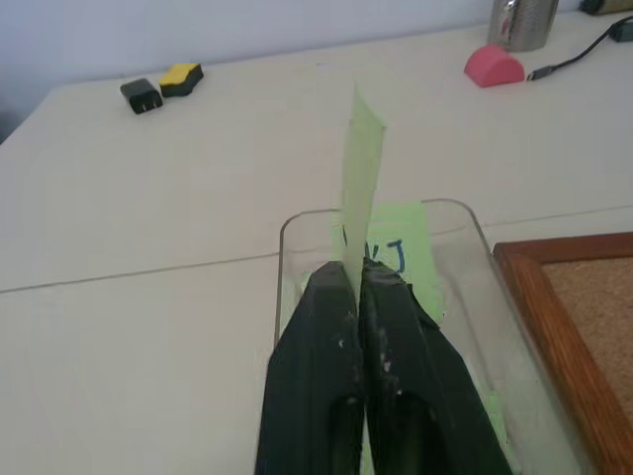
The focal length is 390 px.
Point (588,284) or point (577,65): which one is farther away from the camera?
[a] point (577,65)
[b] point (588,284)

a

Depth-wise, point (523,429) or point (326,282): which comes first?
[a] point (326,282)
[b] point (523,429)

a

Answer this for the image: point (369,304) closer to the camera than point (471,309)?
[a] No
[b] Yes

b

